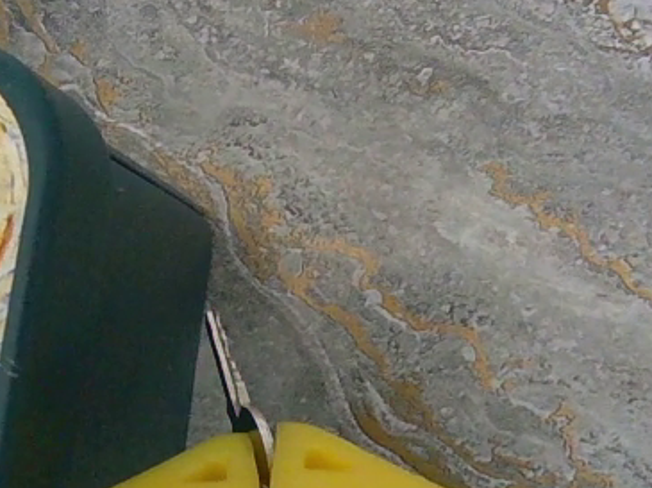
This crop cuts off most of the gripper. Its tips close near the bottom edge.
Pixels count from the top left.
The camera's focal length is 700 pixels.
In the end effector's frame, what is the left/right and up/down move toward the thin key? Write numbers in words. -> left zero millimetres, up seven millimetres
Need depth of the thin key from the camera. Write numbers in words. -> eighty-nine millimetres
